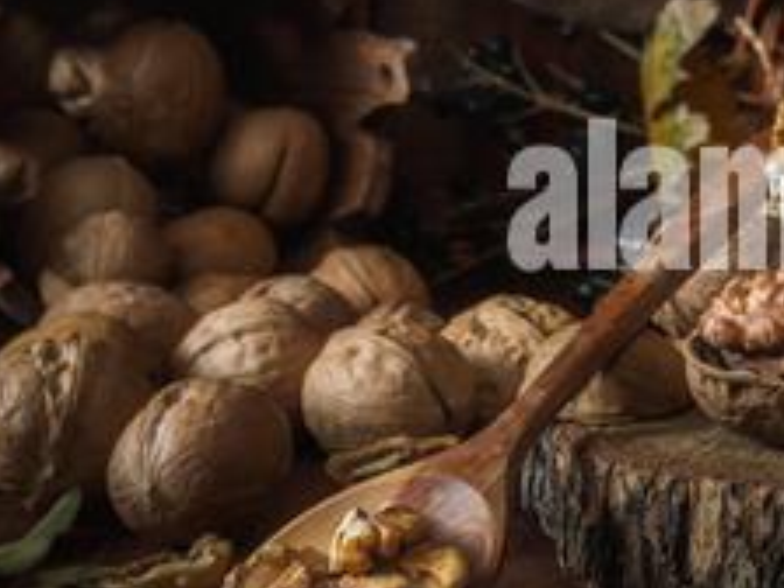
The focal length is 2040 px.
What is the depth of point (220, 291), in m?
0.57
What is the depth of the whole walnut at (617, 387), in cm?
40.2
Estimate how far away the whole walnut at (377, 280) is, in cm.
57.0
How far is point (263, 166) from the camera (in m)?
0.62
